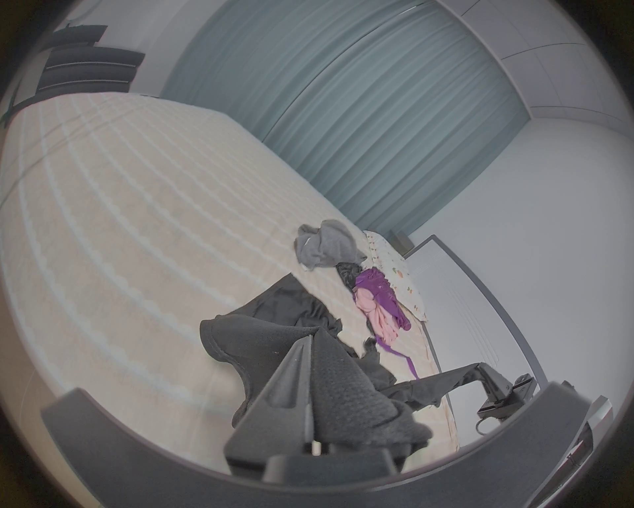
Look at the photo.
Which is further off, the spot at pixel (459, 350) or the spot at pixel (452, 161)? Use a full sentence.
Out of the spot at pixel (459, 350) and the spot at pixel (452, 161), the one further from the camera is the spot at pixel (452, 161).
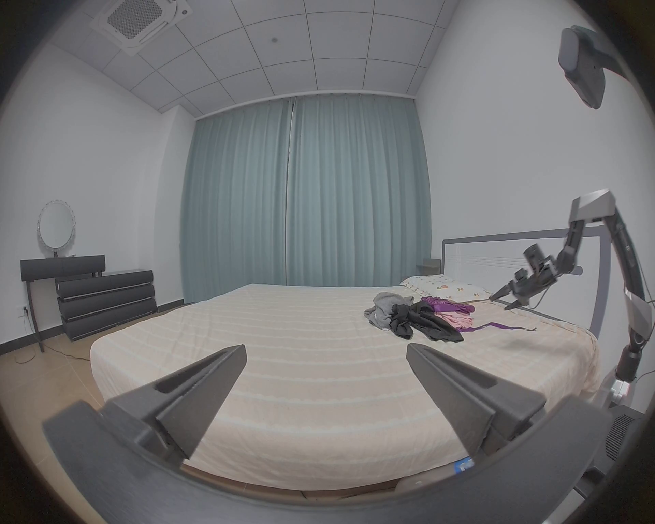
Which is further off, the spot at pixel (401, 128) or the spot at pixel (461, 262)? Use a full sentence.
Out of the spot at pixel (401, 128) and the spot at pixel (461, 262), the one further from the camera is the spot at pixel (401, 128).
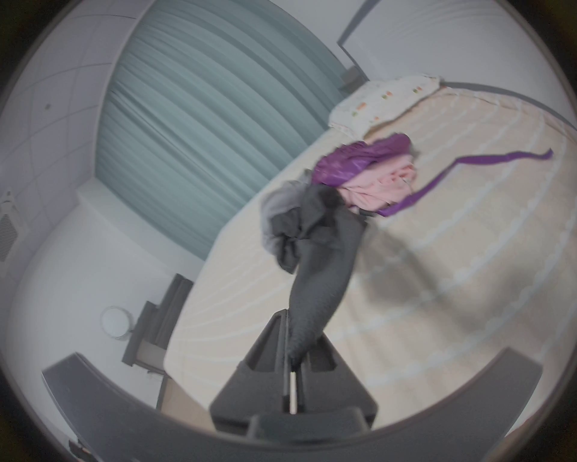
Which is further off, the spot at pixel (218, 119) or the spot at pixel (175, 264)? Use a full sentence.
Out of the spot at pixel (218, 119) and the spot at pixel (175, 264), the one further from the camera is the spot at pixel (175, 264).
